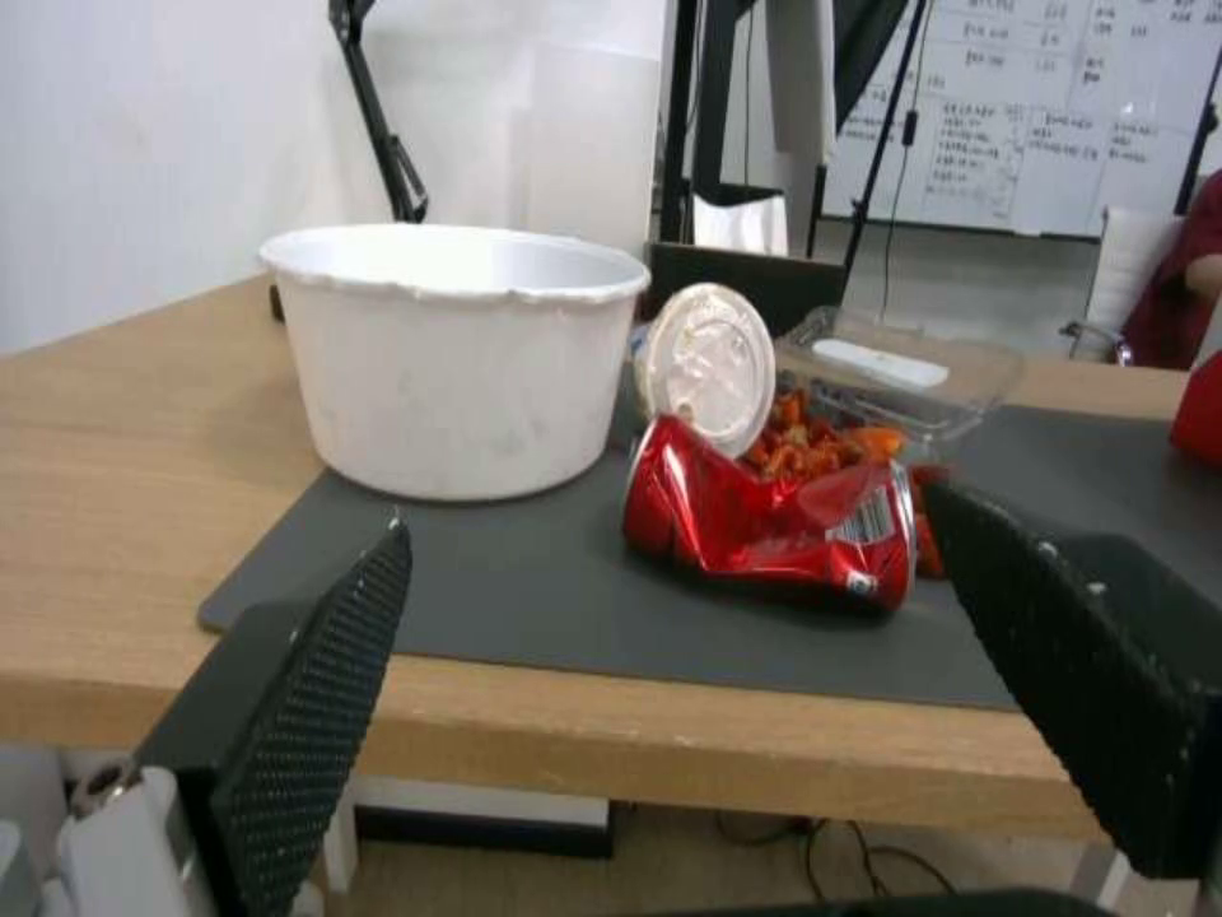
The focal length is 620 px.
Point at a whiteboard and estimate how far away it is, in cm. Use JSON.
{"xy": [1058, 106], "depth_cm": 232.4}
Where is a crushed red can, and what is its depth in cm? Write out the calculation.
Location: (698, 511)
Edge pixels: (629, 482), (912, 543)
Size in pixels = sqrt((912 - 629)^2 + (543 - 482)^2) = 289 px
Real size: about 12.3 cm
Distance = focal length * real size / size in pixels = 620 * 12.3 / 289 = 26.4 cm
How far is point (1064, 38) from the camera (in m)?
2.26
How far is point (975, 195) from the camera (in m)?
2.43
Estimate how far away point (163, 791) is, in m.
0.06
